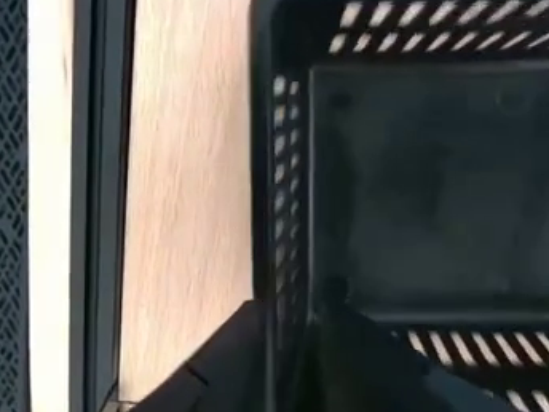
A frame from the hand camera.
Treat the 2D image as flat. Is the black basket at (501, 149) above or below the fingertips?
The black basket at (501, 149) appears above the fingertips in the 2D image.
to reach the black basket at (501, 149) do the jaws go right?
yes
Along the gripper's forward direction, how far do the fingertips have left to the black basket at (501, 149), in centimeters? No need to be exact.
7 cm ahead.
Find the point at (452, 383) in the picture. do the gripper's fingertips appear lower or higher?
In the picture, the gripper's fingertips appear higher than the point at (452, 383).
